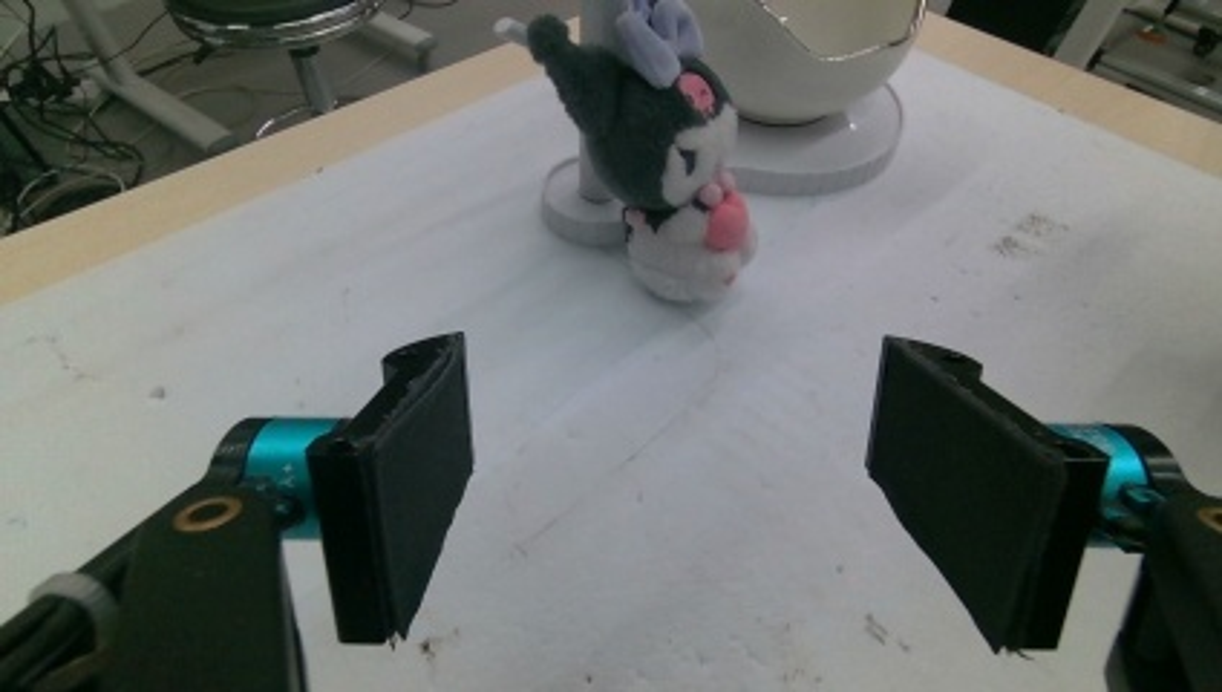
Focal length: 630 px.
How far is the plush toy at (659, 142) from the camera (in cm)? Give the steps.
Actual span: about 5.8 cm
Edges: (596, 172), (730, 110)
Span in pixels = sqrt((730 - 596)^2 + (172 - 110)^2) = 148 px
Depth = focal length * actual span / span in pixels = 630 * 5.8 / 148 = 24.7 cm
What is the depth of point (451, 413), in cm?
9.4
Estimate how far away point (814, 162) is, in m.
0.343
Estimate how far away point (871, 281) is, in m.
0.307
